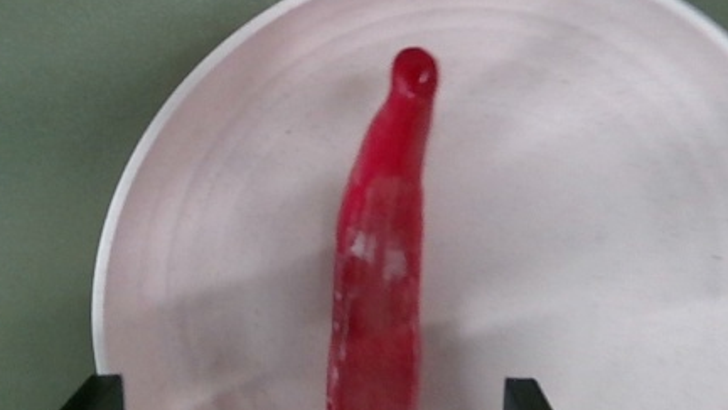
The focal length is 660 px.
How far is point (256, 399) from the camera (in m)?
0.20
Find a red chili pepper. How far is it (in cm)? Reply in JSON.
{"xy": [373, 383], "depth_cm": 17.2}
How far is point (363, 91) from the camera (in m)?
0.18
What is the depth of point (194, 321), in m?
0.19
